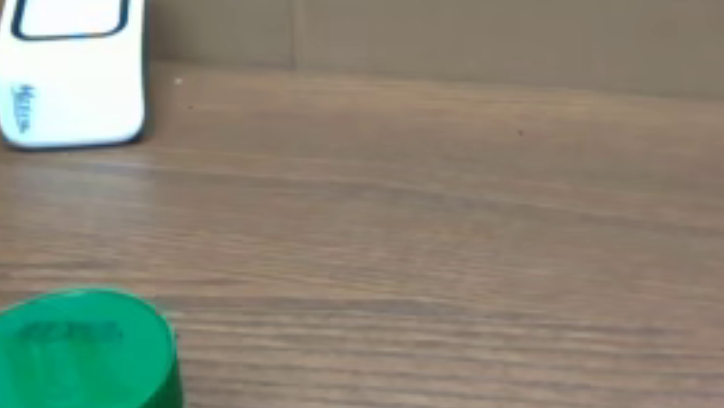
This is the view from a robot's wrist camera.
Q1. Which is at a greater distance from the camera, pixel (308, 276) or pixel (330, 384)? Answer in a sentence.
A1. That's pixel (308, 276).

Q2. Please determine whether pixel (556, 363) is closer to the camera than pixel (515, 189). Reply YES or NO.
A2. YES.

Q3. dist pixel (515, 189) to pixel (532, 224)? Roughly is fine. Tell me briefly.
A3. Approximately 4 centimeters.

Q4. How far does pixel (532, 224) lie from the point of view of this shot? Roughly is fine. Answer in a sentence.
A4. It's roughly 47 centimeters from the lens.

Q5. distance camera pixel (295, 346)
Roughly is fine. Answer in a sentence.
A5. I'd estimate 39 centimeters.

